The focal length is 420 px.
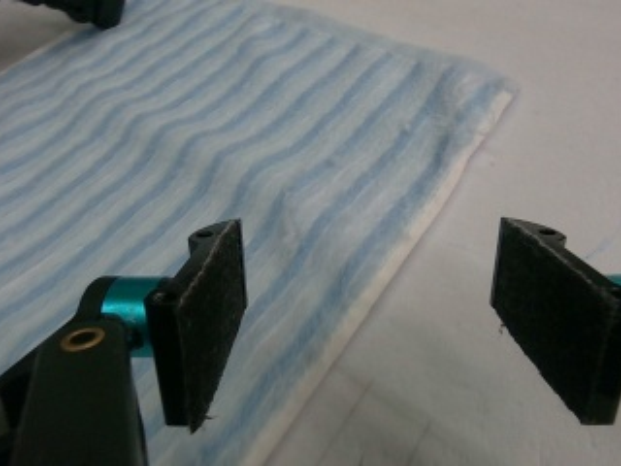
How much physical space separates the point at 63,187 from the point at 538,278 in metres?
0.191

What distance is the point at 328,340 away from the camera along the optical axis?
0.134m

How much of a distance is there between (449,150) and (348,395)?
107 mm

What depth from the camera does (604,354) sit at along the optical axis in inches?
2.53

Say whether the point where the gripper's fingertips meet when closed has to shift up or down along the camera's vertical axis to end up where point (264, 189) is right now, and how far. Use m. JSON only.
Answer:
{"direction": "up", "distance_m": 0.024}

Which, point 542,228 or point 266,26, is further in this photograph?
point 266,26

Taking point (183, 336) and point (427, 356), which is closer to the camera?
point (183, 336)

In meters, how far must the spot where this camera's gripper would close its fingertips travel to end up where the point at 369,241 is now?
0.042

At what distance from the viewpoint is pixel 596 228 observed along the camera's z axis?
14.3 cm

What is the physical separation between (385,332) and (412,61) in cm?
14.5

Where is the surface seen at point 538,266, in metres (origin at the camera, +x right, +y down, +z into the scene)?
(0.045, 0.007, 0.081)

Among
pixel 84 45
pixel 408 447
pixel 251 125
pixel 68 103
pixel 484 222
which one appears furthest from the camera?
pixel 84 45

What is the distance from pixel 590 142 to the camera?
0.166 meters

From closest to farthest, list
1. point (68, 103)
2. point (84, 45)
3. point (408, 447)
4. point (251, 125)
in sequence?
point (408, 447) < point (251, 125) < point (68, 103) < point (84, 45)

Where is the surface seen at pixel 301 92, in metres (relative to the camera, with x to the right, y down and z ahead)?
(-0.004, -0.069, 0.208)

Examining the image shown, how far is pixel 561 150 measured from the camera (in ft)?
0.542

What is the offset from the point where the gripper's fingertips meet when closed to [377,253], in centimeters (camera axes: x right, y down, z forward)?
(1.1, 0.1, 3.7)

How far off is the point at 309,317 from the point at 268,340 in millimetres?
15

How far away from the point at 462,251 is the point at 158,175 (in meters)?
0.130

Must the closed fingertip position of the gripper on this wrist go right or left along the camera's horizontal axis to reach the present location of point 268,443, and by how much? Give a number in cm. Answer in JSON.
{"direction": "left", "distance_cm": 2.5}

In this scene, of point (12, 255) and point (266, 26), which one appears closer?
point (12, 255)

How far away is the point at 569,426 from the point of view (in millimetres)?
110

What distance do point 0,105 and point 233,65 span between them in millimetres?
130

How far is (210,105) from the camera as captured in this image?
0.691 feet

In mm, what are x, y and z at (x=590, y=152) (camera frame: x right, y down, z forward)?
(112, -32, 163)

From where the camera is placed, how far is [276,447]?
0.119 metres

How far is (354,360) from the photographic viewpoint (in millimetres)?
129
